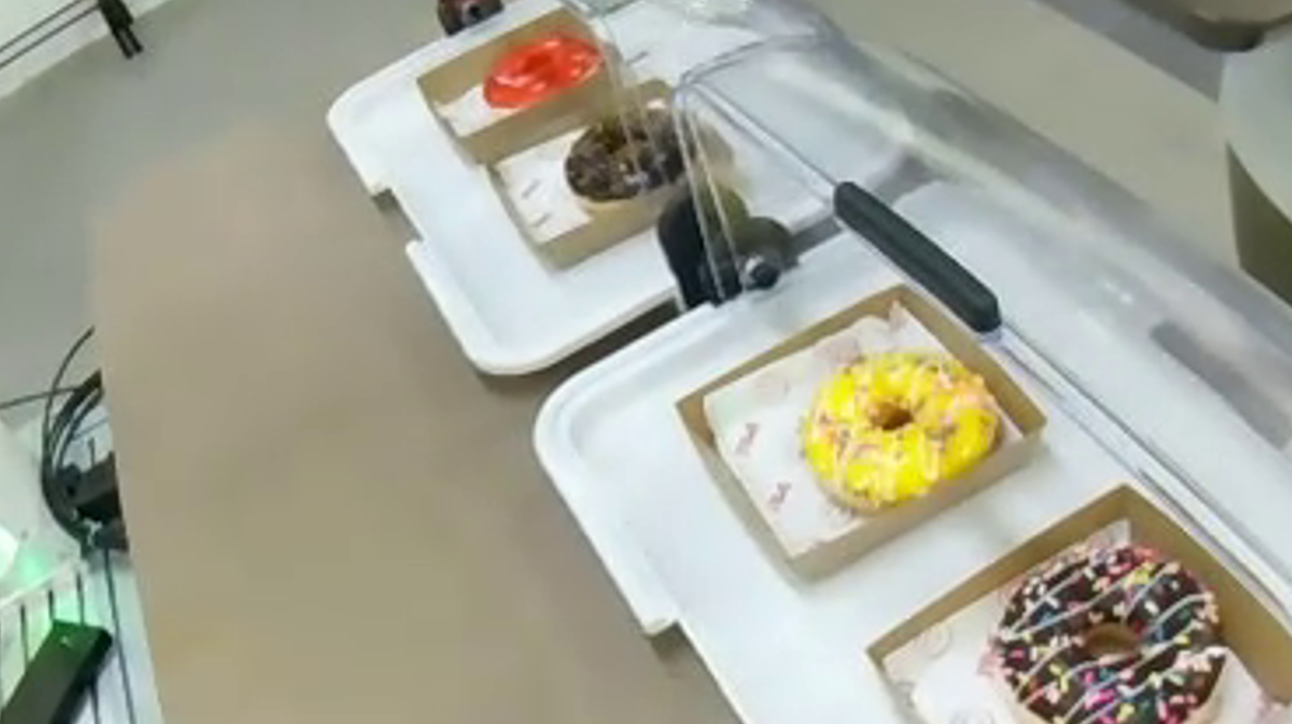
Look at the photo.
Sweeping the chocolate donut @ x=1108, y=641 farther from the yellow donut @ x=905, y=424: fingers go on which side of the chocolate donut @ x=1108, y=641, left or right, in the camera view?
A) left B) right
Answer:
A) left
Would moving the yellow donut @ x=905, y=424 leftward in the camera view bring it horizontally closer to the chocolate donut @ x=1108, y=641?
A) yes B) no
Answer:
B) no
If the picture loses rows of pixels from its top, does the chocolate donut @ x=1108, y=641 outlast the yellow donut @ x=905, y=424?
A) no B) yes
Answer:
B) yes
